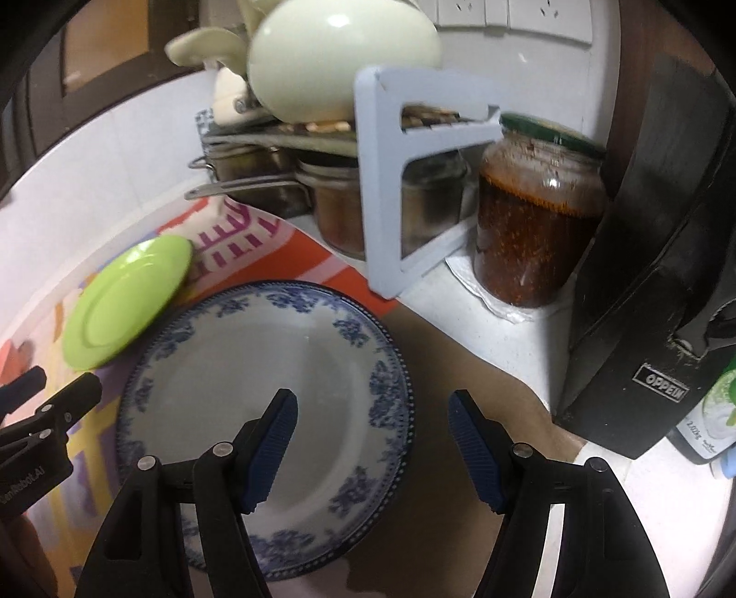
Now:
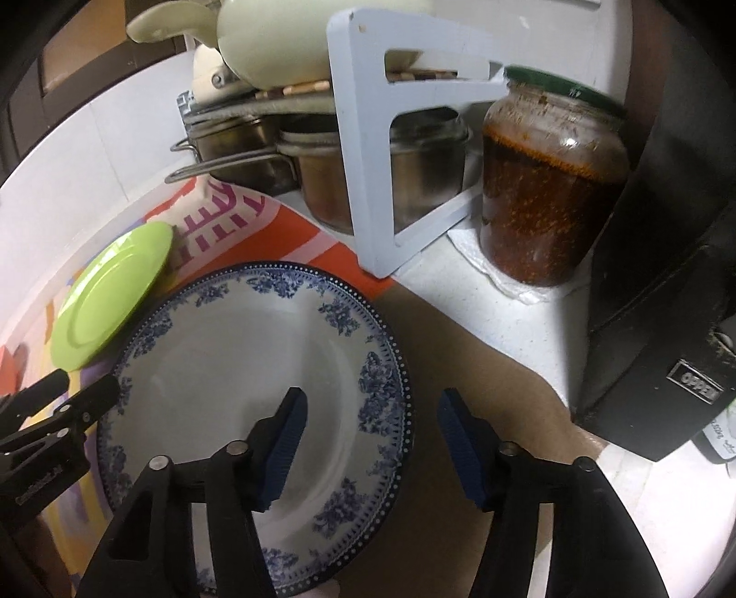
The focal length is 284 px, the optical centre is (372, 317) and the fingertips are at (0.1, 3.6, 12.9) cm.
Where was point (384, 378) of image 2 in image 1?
[390, 382]
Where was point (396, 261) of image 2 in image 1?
[400, 285]
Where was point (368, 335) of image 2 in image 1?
[377, 347]
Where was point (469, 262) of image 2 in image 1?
[464, 286]
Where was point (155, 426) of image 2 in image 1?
[175, 424]
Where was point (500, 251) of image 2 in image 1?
[491, 276]
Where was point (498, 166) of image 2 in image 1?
[491, 204]
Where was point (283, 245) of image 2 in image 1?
[297, 266]
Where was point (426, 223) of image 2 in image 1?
[427, 251]
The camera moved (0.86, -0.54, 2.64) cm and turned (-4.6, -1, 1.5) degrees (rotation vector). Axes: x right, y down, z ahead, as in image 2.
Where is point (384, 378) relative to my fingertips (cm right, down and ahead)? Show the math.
Match in image 1: (390, 382)
Lens distortion: small
Corrected for the turn = (390, 382) rotated by (4.6, 1, -1.5) degrees = (396, 358)
Disparity in y = 358 - 378 = -20 px
Pixels from centre = 358 - 317 = 41 px
Depth = (focal length * move down - pixels from centre * move ahead) / disparity = (284 * (-0.54) - 41 * 2.64) / (-20) = (-153.36 - 108.24) / (-20) = -261.6 / (-20) = 13.1 cm
Right of the camera = (x - centre x) * depth / focal length = (384 - 372) * 13.1 / 284 = 0.6 cm
Down from the camera = (y - centre y) * depth / focal length = (378 - 317) * 13.1 / 284 = 2.8 cm
Offset = (right, down, depth) - fingertips = (0.6, 2.8, 13.1) - (0.1, 3.6, 12.9) = (0.5, -0.8, 0.2) cm
Is that point where the fingertips would close? yes
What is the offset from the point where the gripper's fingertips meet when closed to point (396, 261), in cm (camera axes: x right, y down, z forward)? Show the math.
Match in image 1: (400, 285)
Lens distortion: small
Corrected for the turn = (400, 285) rotated by (4.6, 1, -1.5) degrees = (404, 261)
Disparity in x = 404 - 396 = 8 px, too small to triangulate
Depth by eye: about 17.7 cm
Right of the camera = (x - centre x) * depth / focal length = (396 - 372) * 17.7 / 284 = 1.5 cm
Down from the camera = (y - centre y) * depth / focal length = (261 - 317) * 17.7 / 284 = -3.5 cm
Offset = (right, down, depth) - fingertips = (1.5, -3.5, 17.7) - (0.1, 3.6, 12.9) = (1.4, -7.1, 4.8) cm
Is that point where the fingertips would close? no
